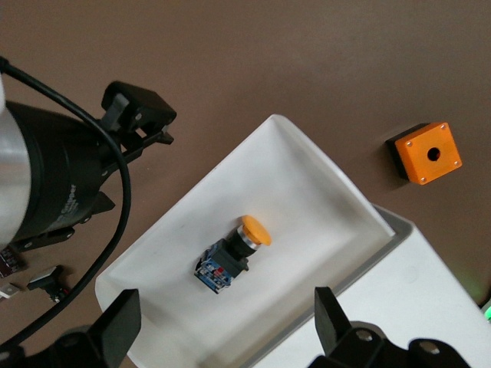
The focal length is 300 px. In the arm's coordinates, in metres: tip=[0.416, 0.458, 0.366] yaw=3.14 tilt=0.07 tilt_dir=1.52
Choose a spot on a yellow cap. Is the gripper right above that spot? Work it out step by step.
Yellow cap: at (255, 230)
Going straight down, the gripper lands at: (235, 217)
Gap right in the picture ≈ 0.019 m
Gap up in the picture ≈ -0.005 m
Picture right, in the arm's axes = (cos(yaw), sin(yaw)) = (cos(3.14), sin(3.14)) = (-1.000, 0.002)
Picture up, in the arm's axes = (-sin(yaw), cos(yaw)) = (-0.002, -1.000)
Move = gap right * picture right + gap up * picture up = 0.019 * (-1.000, 0.002) + (-0.005) * (-0.002, -1.000) = (-0.019, 0.005) m
Goal = tip + move = (0.416, 0.458) + (-0.019, 0.005) = (0.397, 0.463) m
Distance to move = sqrt((-0.019)^2 + 0.005^2) = 0.01965 m
Lined up (within 0.02 m)? 0.01965 < 0.02, so yes
